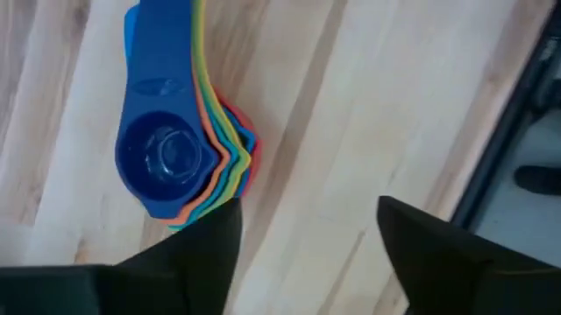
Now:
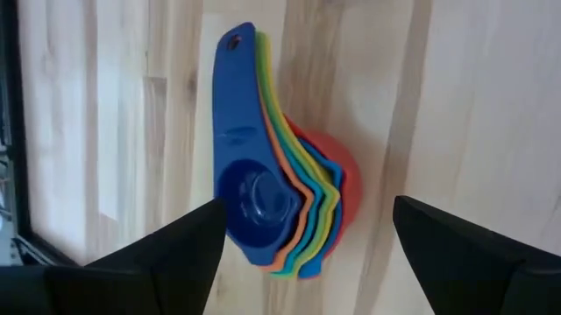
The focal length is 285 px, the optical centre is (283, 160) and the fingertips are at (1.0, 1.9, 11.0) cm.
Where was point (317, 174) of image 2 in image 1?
[235, 139]
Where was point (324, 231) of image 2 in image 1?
[232, 190]
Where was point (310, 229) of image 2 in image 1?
[220, 187]
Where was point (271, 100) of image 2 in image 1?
[200, 59]
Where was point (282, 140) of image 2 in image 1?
[207, 101]
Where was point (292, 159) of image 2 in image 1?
[214, 120]
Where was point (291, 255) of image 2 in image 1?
[197, 209]
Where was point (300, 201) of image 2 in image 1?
[216, 160]
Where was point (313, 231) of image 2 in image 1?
[222, 189]
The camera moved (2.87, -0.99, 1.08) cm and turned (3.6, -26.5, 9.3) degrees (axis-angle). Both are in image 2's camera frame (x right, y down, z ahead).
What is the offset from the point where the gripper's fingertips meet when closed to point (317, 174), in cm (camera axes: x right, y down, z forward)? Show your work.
Match in image 1: (235, 139)
Lens distortion: small
Without the rotation = (235, 139) rotated by (-3.6, 26.5, -9.3) degrees = (368, 154)
Disparity in x = 368 − 317 = 51 px
Pixels from centre = 368 − 283 = 85 px
Depth = (focal length × move right − pixels from centre × move ahead) ÷ disparity = (285 × 2.87 − 85 × 1.08) ÷ 51 = (817.95 − 91.8) ÷ 51 = 726.15 ÷ 51 = 14.2 cm
Right of the camera = (x − centre x) × depth ÷ focal length = (317 − 283) × 14.2 ÷ 285 = 1.7 cm
Down from the camera = (y − centre y) × depth ÷ focal length = (174 − 160) × 14.2 ÷ 285 = 0.7 cm
From the fingertips = (right, down, depth) − fingertips = (1.7, 0.7, 14.2) − (1.0, 1.9, 11.0) = (0.7, -1.2, 3.2) cm
If I closed now, would that point be between the fingertips? no
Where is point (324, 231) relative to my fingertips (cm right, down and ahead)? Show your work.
Match in image 1: (232, 190)
Lens distortion: small
Without the rotation = (232, 190) rotated by (-3.6, 26.5, -9.3) degrees = (374, 207)
Disparity in x = 374 − 324 = 50 px
Pixels from centre = 374 − 283 = 91 px
Depth = (focal length × move right − pixels from centre × move ahead) ÷ disparity = (285 × 2.87 − 91 × 1.08) ÷ 50 = (817.95 − 98.28) ÷ 50 = 719.67 ÷ 50 = 14.4 cm
Right of the camera = (x − centre x) × depth ÷ focal length = (324 − 283) × 14.4 ÷ 285 = 2.1 cm
Down from the camera = (y − centre y) × depth ÷ focal length = (231 − 160) × 14.4 ÷ 285 = 3.6 cm
From the fingertips = (right, down, depth) − fingertips = (2.1, 3.6, 14.4) − (1.0, 1.9, 11.0) = (1.1, 1.7, 3.4) cm
If I closed now, would that point be between the fingertips? no
